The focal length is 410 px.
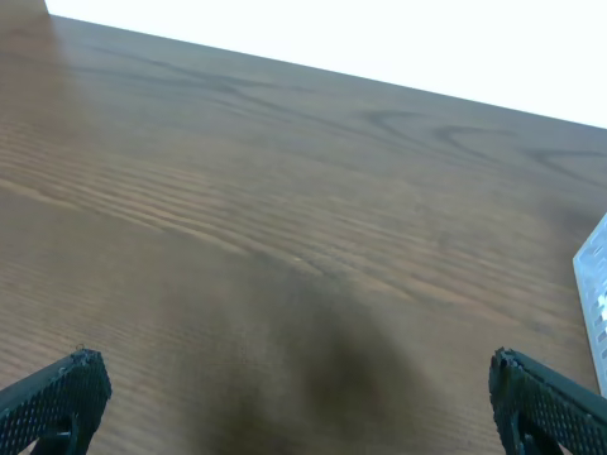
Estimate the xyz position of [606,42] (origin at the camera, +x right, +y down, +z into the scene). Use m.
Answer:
(0.333, -0.204, 0.455)

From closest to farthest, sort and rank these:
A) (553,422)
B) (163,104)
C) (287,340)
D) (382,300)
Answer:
(553,422) → (287,340) → (382,300) → (163,104)

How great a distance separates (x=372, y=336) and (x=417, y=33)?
1.250 ft

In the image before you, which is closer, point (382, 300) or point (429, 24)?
point (382, 300)

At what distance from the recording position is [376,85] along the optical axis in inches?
21.99

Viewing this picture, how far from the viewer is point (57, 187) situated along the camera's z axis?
37.0 cm

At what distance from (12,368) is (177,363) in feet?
0.342

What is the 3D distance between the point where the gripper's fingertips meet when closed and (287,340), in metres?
0.200

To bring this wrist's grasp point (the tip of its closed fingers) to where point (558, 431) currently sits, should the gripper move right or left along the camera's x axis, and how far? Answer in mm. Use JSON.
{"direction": "right", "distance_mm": 48}

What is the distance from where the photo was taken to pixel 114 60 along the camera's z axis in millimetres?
541

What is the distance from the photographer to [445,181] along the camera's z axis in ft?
1.413

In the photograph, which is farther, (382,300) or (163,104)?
(163,104)

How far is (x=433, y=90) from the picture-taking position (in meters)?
0.551

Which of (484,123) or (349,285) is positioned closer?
(349,285)

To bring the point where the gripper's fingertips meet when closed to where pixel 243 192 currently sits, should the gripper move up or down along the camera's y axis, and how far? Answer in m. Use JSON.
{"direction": "up", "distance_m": 0.067}

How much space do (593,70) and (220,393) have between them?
1.745ft

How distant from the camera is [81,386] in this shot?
84 mm

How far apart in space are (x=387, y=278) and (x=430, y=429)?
0.380ft

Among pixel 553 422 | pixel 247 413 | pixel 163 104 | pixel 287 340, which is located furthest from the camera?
pixel 163 104

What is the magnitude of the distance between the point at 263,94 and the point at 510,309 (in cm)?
36.7

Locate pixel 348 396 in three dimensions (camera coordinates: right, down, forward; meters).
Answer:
(0.029, 0.110, 0.267)

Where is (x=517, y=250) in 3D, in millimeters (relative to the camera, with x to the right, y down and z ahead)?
(192, 21, 372)

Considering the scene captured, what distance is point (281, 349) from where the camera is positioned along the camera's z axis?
0.933 feet

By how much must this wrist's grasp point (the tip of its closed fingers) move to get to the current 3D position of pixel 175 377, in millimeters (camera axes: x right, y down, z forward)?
(-80, 63, 169)

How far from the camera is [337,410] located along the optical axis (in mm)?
260

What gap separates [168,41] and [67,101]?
19.6 centimetres

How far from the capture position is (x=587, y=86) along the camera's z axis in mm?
494
